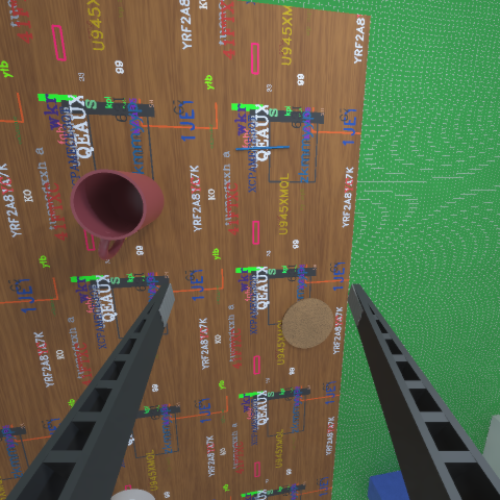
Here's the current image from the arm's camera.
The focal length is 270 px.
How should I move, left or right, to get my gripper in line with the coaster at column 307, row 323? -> Right
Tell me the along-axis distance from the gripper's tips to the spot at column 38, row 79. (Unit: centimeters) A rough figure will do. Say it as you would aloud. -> Twenty-seven centimetres
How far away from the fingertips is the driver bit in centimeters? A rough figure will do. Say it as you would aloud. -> Twenty-nine centimetres
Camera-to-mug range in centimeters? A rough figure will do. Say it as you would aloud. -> Thirty-seven centimetres
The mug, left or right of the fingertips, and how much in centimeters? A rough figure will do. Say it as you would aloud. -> Twenty centimetres to the left
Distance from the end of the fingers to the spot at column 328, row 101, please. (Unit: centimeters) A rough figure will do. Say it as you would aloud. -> Thirty-five centimetres
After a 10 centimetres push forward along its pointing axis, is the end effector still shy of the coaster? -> Yes
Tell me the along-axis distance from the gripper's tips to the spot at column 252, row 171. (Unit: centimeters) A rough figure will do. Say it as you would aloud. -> Twenty-seven centimetres
